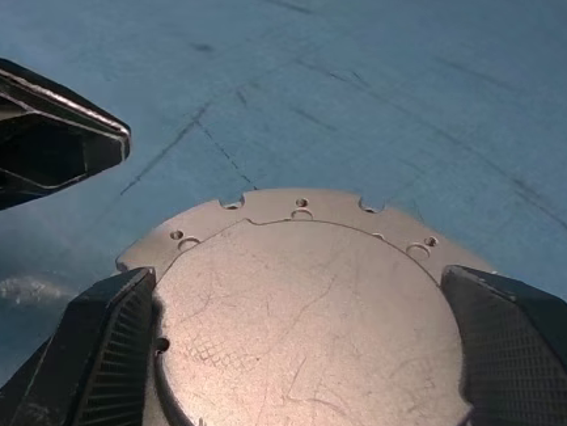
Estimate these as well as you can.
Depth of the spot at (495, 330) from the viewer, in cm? Roughly 8.7 centimetres.
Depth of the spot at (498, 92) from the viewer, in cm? Roughly 23.2 centimetres.
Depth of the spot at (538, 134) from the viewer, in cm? Roughly 21.6 centimetres.
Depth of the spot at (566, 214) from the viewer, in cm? Roughly 18.8 centimetres.
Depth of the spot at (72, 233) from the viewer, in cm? Roughly 15.4 centimetres.
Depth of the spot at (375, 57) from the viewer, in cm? Roughly 23.9 centimetres.
